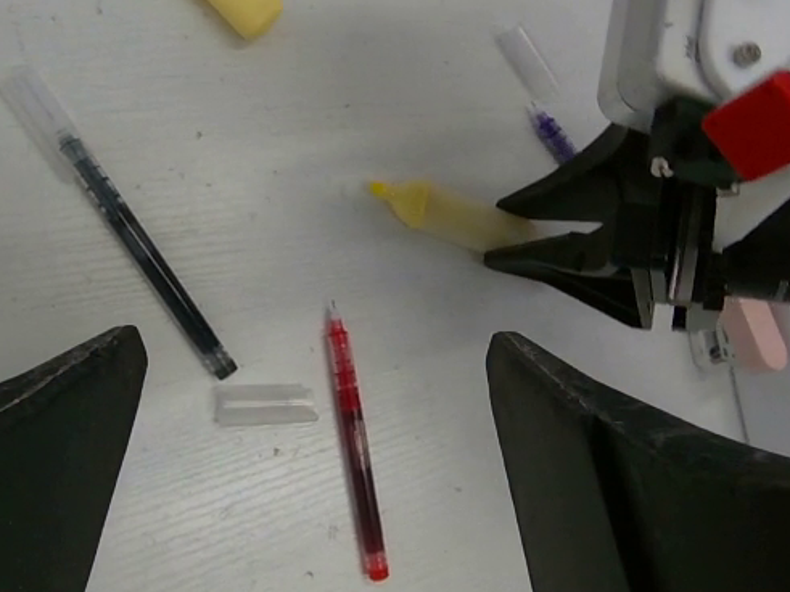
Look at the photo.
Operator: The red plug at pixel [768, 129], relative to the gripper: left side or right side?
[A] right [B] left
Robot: [A]
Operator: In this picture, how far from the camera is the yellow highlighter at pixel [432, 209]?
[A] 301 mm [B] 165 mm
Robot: [A]
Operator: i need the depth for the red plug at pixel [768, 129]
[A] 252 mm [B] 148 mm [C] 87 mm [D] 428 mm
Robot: [B]
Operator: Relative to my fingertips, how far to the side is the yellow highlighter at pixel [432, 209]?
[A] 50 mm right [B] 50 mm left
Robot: [A]
